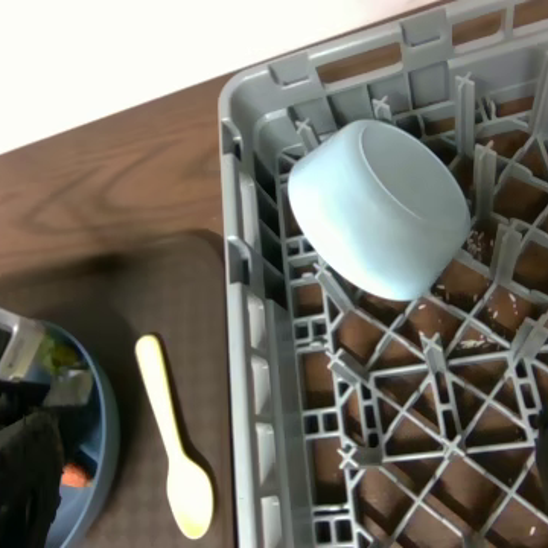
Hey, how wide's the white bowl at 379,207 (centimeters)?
10.4 cm
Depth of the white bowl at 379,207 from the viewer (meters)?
0.282 m
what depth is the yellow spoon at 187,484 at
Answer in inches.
14.0 in
